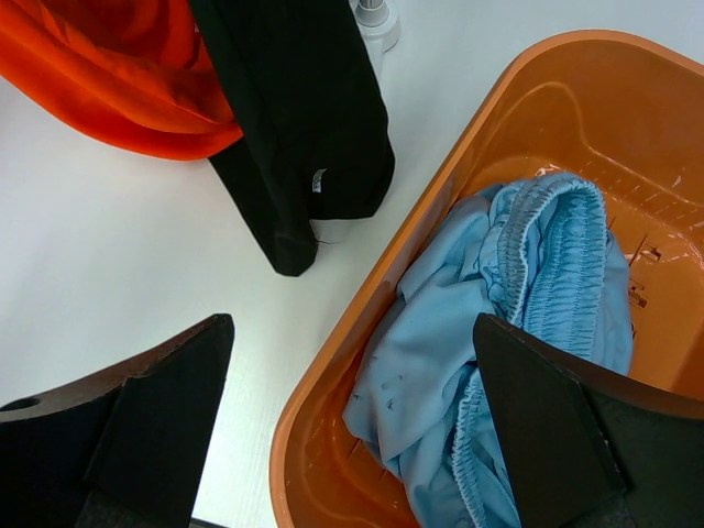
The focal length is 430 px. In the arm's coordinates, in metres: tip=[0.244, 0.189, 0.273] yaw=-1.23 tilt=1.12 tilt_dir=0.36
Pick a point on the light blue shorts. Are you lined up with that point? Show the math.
Light blue shorts: pixel (506, 298)
Spot straight below the gripper: (367, 353)
Gap right in the picture ~ 0.103 m
Gap up in the picture ~ 0.037 m
Picture right, in the arm's axes = (cos(yaw), sin(yaw)) = (cos(-1.23), sin(-1.23)) = (0.334, -0.942)
Picture up, in the arm's axes = (-sin(yaw), cos(yaw)) = (0.942, 0.334)
Move = gap right * picture right + gap up * picture up = 0.103 * (0.334, -0.942) + 0.037 * (0.942, 0.334) = (0.069, -0.085) m
New position = tip + move = (0.244, 0.189) + (0.069, -0.085) = (0.313, 0.104) m
Distance to move = sqrt(0.069**2 + (-0.085)**2) = 0.109 m
Lined up (within 0.02 m)? 0.109 >= 0.02, so no
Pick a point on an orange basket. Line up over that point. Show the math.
Orange basket: pixel (528, 110)
Spot straight below the gripper: (367, 353)
Gap right in the picture ~ 0.133 m
Gap up in the picture ~ 0.185 m
Picture right, in the arm's axes = (cos(yaw), sin(yaw)) = (cos(-1.23), sin(-1.23)) = (0.334, -0.942)
Picture up, in the arm's axes = (-sin(yaw), cos(yaw)) = (0.942, 0.334)
Move = gap right * picture right + gap up * picture up = 0.133 * (0.334, -0.942) + 0.185 * (0.942, 0.334) = (0.219, -0.063) m
New position = tip + move = (0.244, 0.189) + (0.219, -0.063) = (0.463, 0.126) m
Distance to move = sqrt(0.219**2 + (-0.063)**2) = 0.228 m
Lined up to begin with (within 0.02 m)? 0.228 >= 0.02, so no
